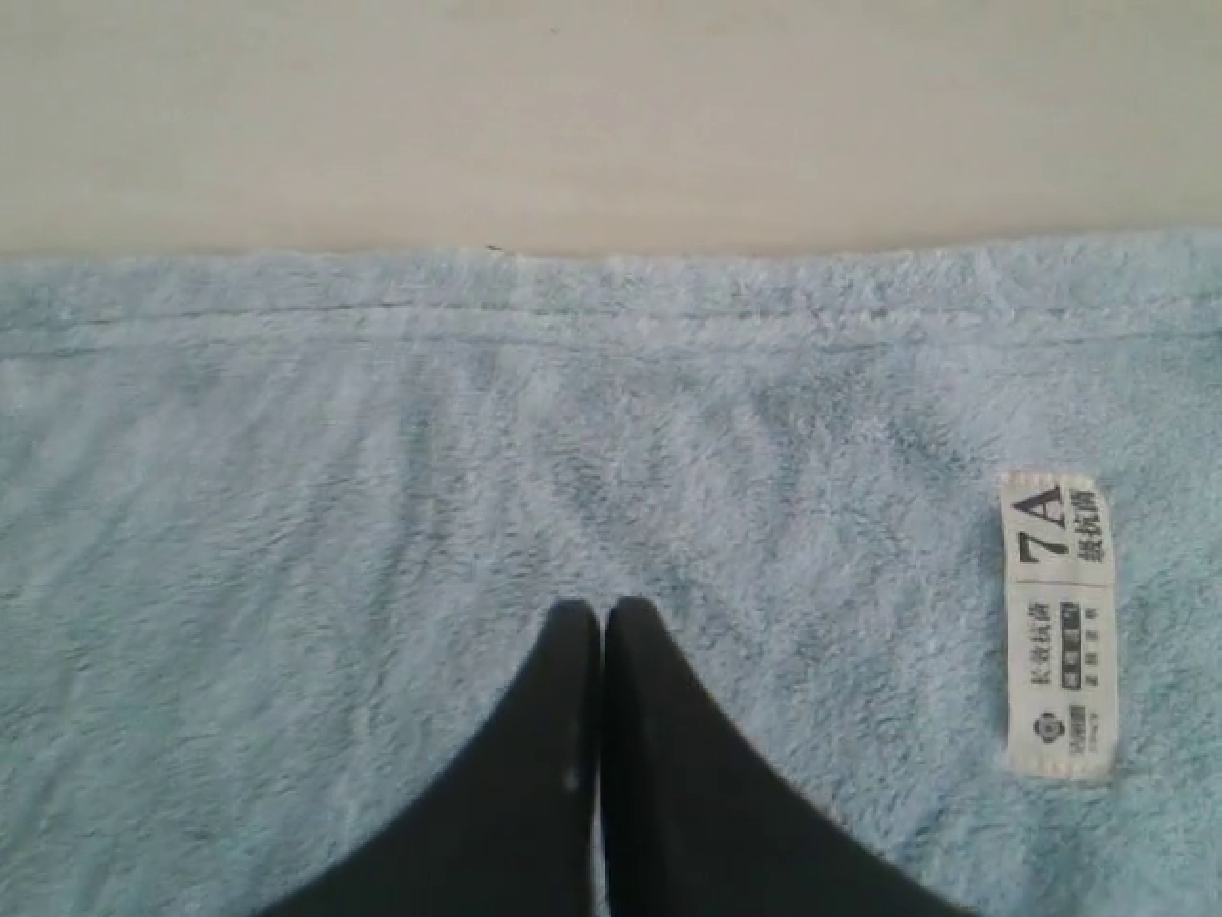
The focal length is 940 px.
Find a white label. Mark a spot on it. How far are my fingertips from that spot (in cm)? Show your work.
Where the fingertips would meet: at (604, 669), depth ≈ 12.0 cm
White label: at (1054, 623), depth ≈ 18.7 cm
Ahead = object depth - fingertip depth = 18.7 - 12.0 = 6.7 cm
Right of the fingertips ≈ 8.9 cm
Down from the fingertips ≈ 0.8 cm
Distance = √(ahead² + right² + down²) = √(6.7² + 8.9² + 0.8²) = 11.2 cm
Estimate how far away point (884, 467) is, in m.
0.199
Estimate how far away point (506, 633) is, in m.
0.205
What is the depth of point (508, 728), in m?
0.085
